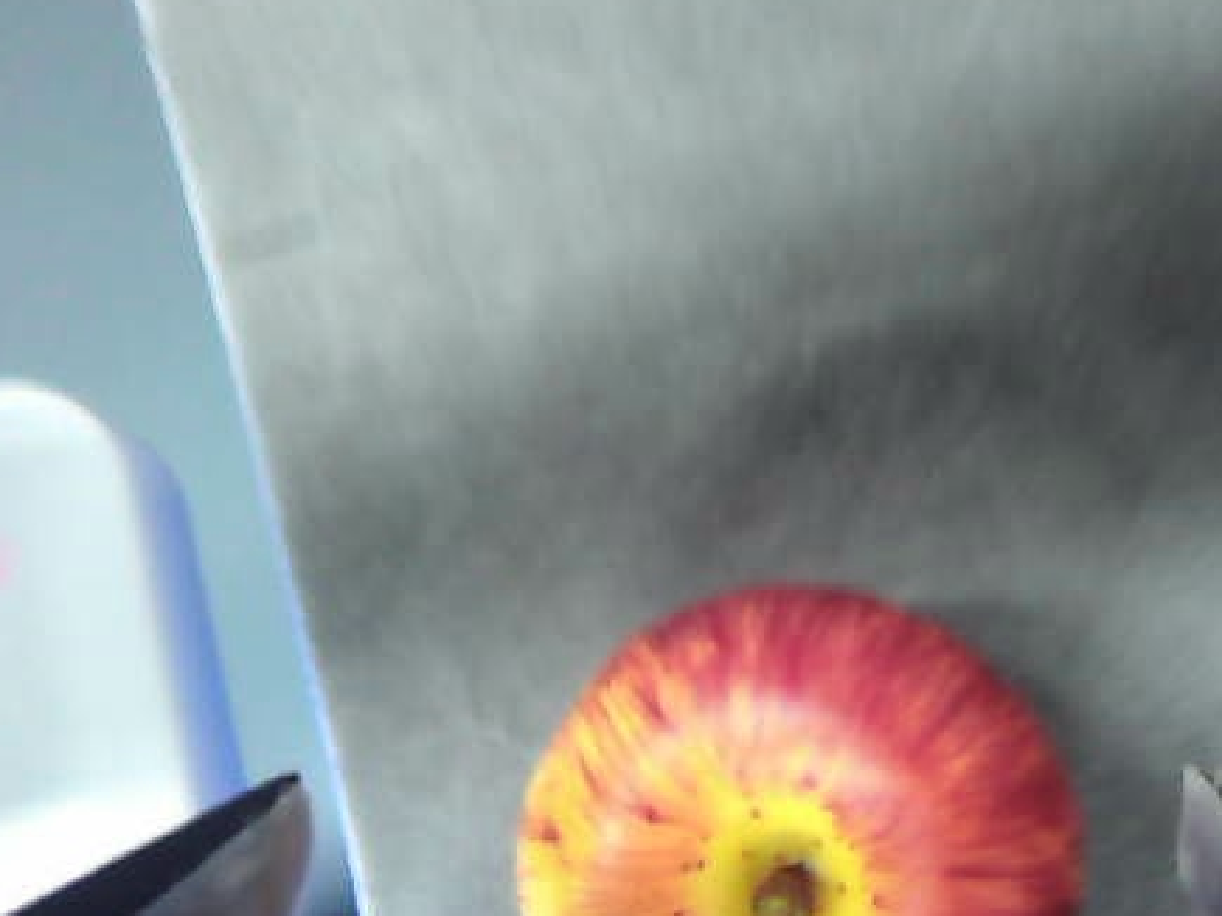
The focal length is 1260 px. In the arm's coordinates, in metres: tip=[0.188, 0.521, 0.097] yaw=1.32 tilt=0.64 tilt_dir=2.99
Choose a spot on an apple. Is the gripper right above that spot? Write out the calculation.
Apple: at (802, 869)
Spot straight below the gripper: (774, 820)
Error right in the picture ≈ 0.003 m
Error up in the picture ≈ -0.005 m
Picture right, in the arm's axes = (cos(yaw), sin(yaw)) = (cos(1.32), sin(1.32)) = (0.248, 0.969)
Picture up, in the arm's axes = (-sin(yaw), cos(yaw)) = (-0.969, 0.248)
Move = error right × picture right + error up × picture up = 0.003 × (0.248, 0.969) + (-0.005) × (-0.969, 0.248) = (0.006, 0.002) m
New position = tip + move = (0.188, 0.521) + (0.006, 0.002) = (0.194, 0.523) m
Distance to move = √(0.006² + 0.002²) = 0.006 m
Lined up (within 0.02 m)? 0.006 < 0.02, so yes
